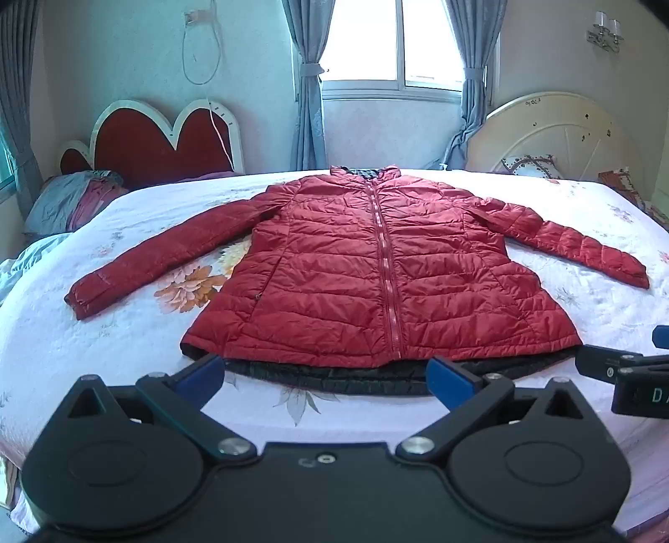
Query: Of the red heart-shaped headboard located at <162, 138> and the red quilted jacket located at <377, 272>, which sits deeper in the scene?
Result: the red heart-shaped headboard
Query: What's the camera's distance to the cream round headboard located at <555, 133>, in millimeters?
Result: about 1439mm
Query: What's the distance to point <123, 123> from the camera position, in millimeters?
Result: about 1460mm
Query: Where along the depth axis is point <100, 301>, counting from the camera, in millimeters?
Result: about 401mm
